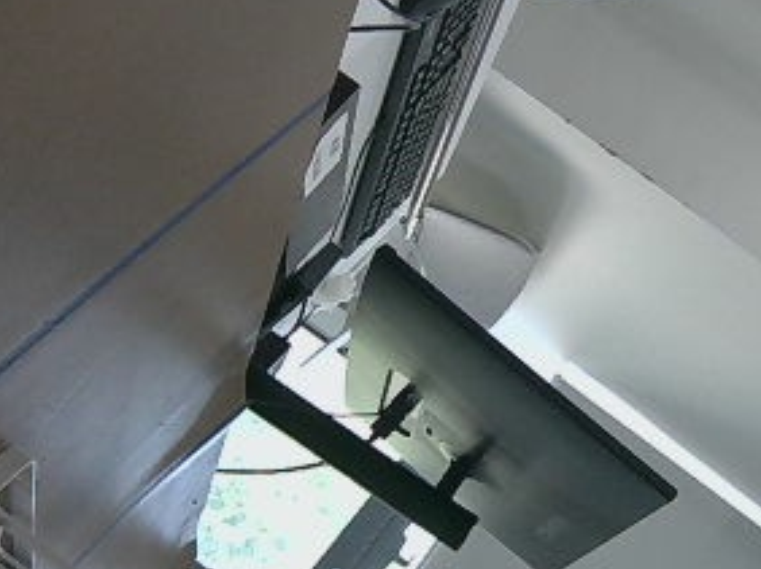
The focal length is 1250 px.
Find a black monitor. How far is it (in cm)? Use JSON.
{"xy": [468, 411], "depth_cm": 113.8}
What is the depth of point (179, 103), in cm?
58.0
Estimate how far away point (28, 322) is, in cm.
58.6
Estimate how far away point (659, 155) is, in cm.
242.2
